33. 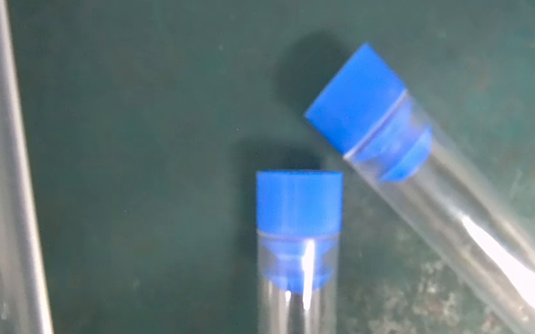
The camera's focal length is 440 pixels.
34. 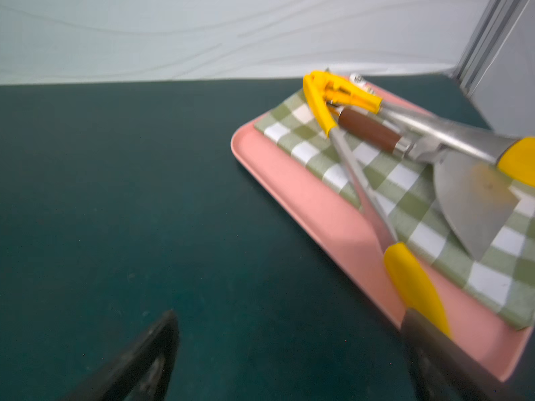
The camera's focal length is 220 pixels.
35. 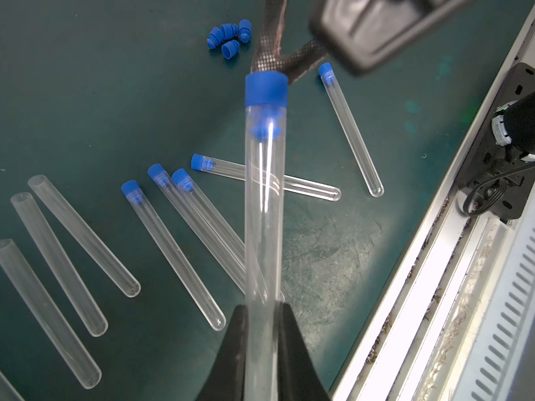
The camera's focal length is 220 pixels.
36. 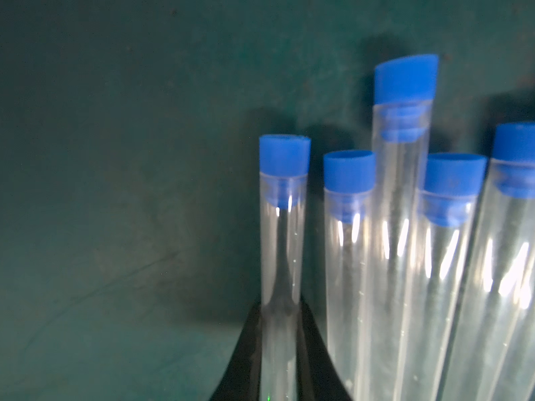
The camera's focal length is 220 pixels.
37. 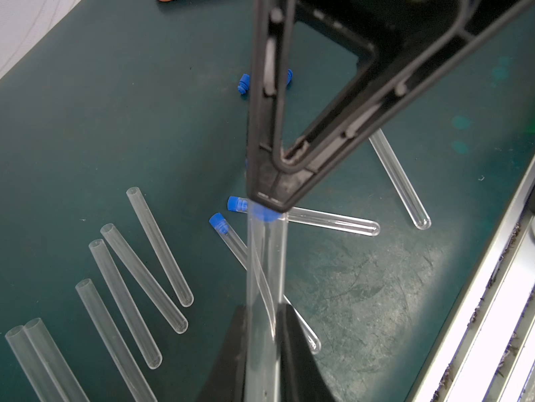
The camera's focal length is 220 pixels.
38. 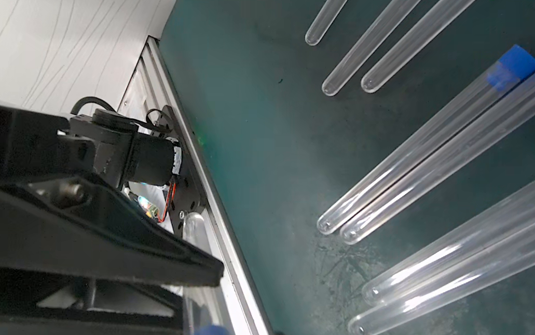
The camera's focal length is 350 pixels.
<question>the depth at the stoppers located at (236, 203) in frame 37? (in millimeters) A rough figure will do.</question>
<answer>253 millimetres</answer>
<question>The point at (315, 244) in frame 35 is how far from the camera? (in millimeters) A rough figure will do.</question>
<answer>227 millimetres</answer>
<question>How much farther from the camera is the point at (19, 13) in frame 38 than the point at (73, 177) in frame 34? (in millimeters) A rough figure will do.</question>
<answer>235 millimetres</answer>
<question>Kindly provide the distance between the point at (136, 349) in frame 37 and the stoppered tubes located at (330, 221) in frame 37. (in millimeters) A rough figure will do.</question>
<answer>237 millimetres</answer>
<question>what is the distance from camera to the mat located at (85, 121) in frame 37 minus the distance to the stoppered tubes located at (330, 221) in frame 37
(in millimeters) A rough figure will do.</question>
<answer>81 millimetres</answer>
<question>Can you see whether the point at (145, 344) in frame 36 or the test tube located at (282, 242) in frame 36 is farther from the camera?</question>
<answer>the point at (145, 344) in frame 36</answer>
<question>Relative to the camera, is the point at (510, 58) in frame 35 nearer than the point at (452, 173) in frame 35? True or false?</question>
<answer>false</answer>
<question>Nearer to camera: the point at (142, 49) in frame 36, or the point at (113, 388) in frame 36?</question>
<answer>the point at (142, 49) in frame 36</answer>
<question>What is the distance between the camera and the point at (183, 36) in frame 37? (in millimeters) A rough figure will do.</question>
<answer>340 millimetres</answer>
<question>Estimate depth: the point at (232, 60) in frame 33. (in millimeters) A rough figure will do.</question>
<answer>85 millimetres</answer>
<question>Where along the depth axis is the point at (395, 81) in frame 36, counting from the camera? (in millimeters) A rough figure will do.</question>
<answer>59 millimetres</answer>
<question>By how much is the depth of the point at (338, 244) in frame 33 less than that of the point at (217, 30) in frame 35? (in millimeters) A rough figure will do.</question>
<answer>179 millimetres</answer>
